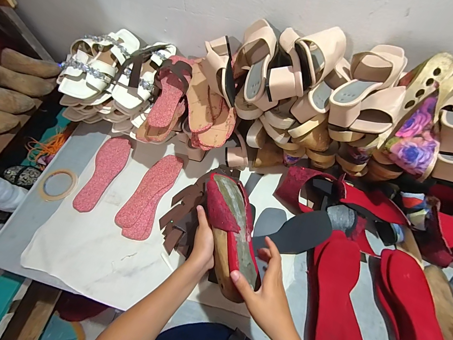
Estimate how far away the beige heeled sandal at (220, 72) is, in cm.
49.0
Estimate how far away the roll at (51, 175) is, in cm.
60.0
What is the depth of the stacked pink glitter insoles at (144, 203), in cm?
58.5
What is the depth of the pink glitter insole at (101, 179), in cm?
61.3
